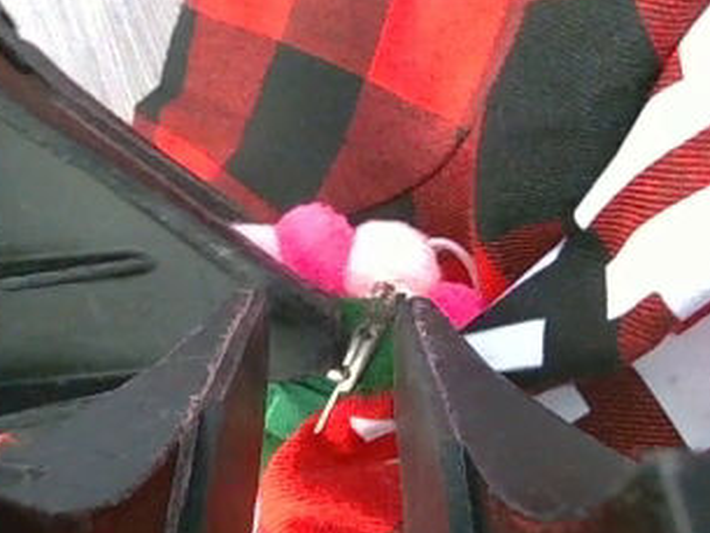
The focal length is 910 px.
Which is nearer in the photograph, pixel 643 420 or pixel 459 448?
pixel 459 448

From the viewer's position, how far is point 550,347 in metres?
0.136

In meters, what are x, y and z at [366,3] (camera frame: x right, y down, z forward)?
(0.003, -0.060, 0.205)

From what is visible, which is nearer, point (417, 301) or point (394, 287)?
point (417, 301)

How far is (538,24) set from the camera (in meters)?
0.140

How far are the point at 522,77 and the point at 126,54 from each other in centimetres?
18.3

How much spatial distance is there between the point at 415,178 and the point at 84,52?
0.580 ft

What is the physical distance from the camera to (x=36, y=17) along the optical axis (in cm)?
34.7

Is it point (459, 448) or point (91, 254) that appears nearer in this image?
point (459, 448)

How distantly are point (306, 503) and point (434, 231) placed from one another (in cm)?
5.9

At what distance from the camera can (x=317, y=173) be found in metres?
0.211

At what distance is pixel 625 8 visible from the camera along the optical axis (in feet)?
0.420

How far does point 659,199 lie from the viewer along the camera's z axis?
5.00 inches

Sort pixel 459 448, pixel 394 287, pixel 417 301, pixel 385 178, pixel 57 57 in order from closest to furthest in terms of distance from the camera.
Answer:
pixel 459 448 → pixel 417 301 → pixel 394 287 → pixel 385 178 → pixel 57 57

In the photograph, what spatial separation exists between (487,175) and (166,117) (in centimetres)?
13.8

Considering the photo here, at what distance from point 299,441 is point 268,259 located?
0.032 meters

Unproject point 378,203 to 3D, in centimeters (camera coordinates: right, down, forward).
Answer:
(0.5, -1.4, 19.5)

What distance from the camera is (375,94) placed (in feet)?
0.653

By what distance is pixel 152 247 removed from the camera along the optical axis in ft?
0.493

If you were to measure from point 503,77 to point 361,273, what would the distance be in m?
0.042

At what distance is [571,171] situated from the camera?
0.142 m

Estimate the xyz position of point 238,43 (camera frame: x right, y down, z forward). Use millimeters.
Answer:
(-31, -60, 242)

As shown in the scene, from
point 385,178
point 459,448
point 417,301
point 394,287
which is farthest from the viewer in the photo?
point 385,178
